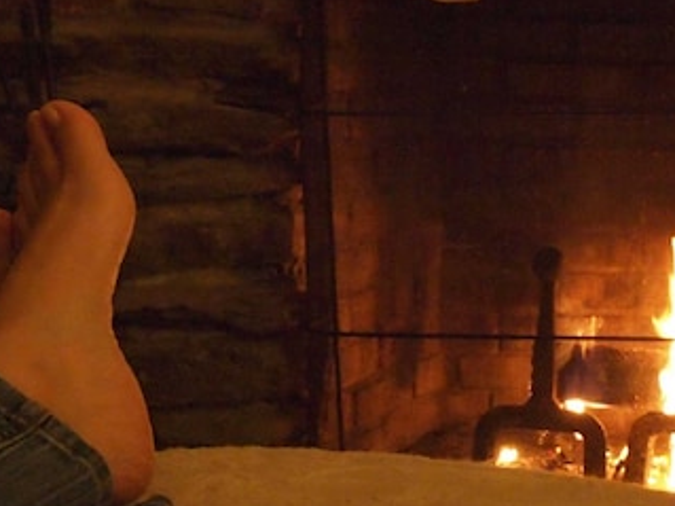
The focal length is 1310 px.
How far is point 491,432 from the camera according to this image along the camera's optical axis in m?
1.75

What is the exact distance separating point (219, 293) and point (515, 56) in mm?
531

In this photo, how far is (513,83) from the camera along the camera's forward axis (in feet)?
6.05

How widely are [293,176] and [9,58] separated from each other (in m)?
0.37

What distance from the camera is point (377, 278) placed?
1.89 metres

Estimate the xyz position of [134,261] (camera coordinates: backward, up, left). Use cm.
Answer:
(-170, -1, 25)

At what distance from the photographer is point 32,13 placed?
65.3 inches

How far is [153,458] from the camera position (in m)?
0.94

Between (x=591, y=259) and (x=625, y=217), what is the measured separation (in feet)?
0.25

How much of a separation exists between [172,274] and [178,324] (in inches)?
2.6

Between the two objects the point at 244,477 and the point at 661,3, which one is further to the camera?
the point at 661,3

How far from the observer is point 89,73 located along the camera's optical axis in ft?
5.50

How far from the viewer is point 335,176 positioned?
71.3 inches

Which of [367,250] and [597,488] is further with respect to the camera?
[367,250]

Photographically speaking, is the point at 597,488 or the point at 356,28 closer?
the point at 597,488

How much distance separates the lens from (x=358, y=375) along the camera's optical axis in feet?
6.13

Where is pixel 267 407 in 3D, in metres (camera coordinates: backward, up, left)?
(-1.72, -0.20, 0.09)

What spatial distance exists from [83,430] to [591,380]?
1104 millimetres

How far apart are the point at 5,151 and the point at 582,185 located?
76 centimetres

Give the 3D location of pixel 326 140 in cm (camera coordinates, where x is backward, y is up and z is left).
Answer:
(-178, 15, 1)

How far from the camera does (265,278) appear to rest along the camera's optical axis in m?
1.71
